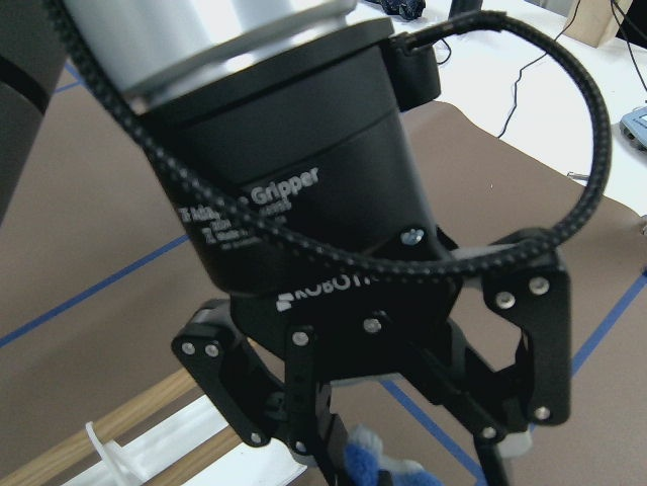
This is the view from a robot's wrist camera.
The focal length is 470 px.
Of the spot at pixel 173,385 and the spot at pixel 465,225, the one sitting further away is the spot at pixel 465,225.
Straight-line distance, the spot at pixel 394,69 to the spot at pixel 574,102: ninety-seven centimetres.
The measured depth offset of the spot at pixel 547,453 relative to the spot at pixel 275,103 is thirty-one centimetres.
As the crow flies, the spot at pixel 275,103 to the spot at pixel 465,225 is fifty-two centimetres.
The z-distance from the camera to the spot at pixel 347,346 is fourteen centimetres.
